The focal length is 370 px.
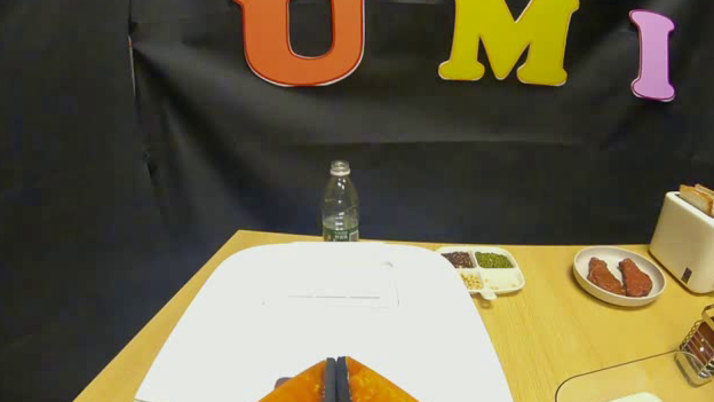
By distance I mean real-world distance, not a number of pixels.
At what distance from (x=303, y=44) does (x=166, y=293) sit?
80.5 cm

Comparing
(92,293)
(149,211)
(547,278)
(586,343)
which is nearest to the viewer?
(586,343)

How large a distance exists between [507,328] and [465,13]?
0.68 m

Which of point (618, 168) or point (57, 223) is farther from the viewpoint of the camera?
point (618, 168)

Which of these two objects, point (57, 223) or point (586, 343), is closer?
point (586, 343)

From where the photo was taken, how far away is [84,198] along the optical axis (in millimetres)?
628

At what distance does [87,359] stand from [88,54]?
2.590 feet

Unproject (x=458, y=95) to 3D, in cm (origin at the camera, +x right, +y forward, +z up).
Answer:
(21.6, 72.8, 25.3)

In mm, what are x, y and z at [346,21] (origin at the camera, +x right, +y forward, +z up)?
(-21, 671, 420)

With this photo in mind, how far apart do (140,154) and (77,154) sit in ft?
0.59

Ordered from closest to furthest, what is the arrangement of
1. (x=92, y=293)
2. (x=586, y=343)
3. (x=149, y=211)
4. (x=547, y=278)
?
1. (x=586, y=343)
2. (x=547, y=278)
3. (x=92, y=293)
4. (x=149, y=211)

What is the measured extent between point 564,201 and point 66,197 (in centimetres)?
114.2

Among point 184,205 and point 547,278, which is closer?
point 547,278

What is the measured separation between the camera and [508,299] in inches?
19.89

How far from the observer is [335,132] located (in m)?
0.77

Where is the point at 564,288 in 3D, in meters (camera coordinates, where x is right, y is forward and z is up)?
(0.349, 0.528, -0.165)

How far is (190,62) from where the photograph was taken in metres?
0.71

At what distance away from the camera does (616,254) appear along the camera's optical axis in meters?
0.57

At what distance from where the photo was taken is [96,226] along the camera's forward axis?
66.6cm

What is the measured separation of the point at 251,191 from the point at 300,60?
0.36 meters

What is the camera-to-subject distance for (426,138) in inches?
30.21

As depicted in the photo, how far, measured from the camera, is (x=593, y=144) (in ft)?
2.45

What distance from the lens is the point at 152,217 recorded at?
827 millimetres
